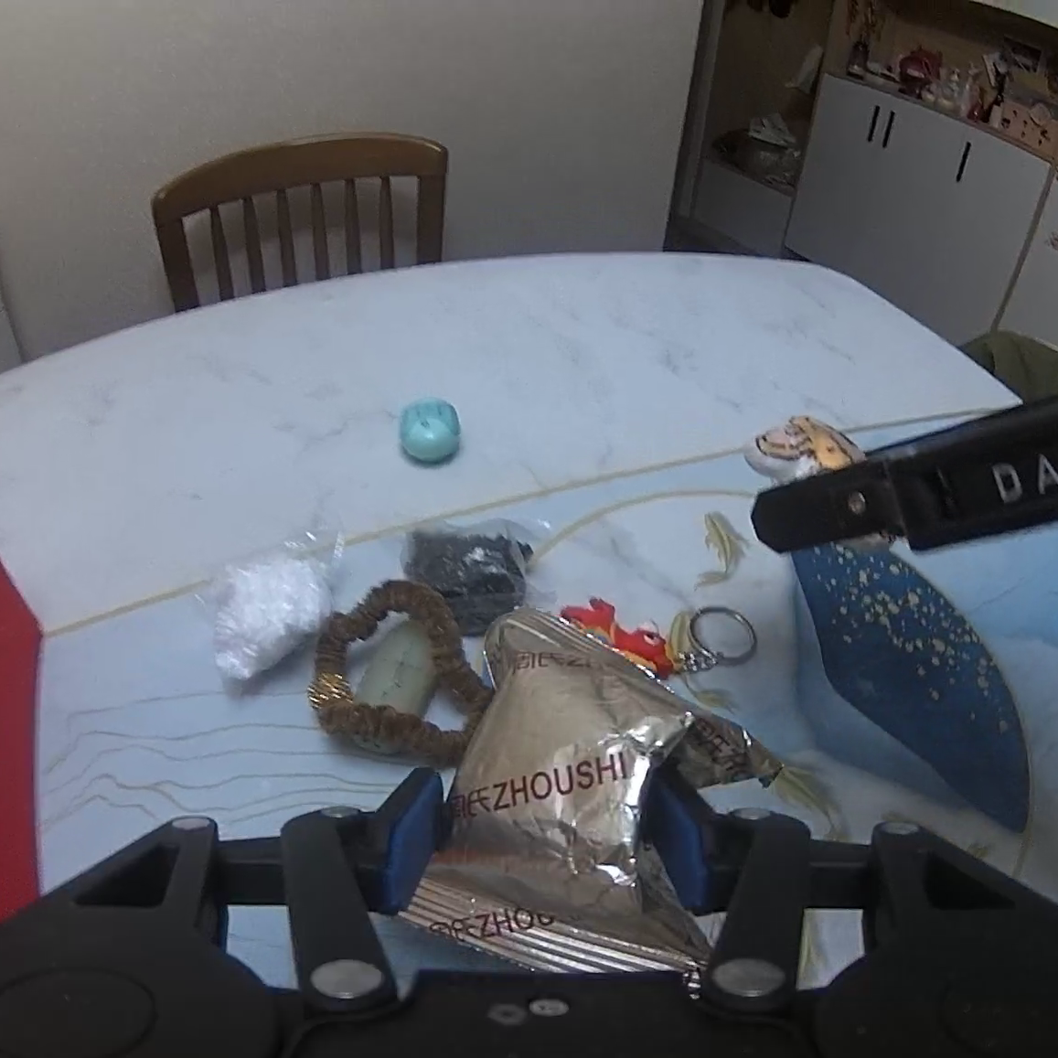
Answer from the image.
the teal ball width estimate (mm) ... 30
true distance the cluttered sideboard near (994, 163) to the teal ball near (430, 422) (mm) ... 2177
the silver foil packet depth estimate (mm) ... 138
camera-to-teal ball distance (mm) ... 321
